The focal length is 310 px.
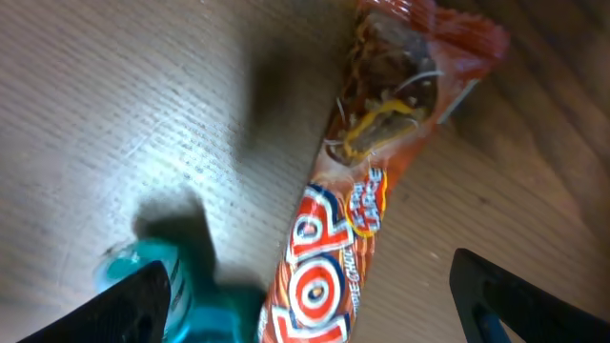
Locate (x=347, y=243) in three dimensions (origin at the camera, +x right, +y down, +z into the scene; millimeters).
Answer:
(19, 30, 128)

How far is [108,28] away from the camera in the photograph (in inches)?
4.33

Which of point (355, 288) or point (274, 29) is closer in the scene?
point (274, 29)

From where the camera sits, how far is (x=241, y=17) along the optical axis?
11.1 centimetres

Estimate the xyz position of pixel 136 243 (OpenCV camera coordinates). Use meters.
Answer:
(-0.076, 0.034, 0.141)

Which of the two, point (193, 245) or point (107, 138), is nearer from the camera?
point (107, 138)

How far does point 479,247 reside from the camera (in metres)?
0.157

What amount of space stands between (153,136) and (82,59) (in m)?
0.037

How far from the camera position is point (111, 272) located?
12.5 cm

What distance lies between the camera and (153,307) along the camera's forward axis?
87 millimetres

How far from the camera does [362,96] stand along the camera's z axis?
0.101 m

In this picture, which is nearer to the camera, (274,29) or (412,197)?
(274,29)

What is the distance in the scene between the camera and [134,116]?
12.3 centimetres

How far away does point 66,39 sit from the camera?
110 mm

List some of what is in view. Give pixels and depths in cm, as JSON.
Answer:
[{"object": "bar", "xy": [362, 219], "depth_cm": 12.7}]

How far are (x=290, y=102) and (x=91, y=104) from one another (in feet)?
0.256

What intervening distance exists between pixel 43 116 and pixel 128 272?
0.070 metres

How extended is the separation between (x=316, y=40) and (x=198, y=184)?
0.078 meters
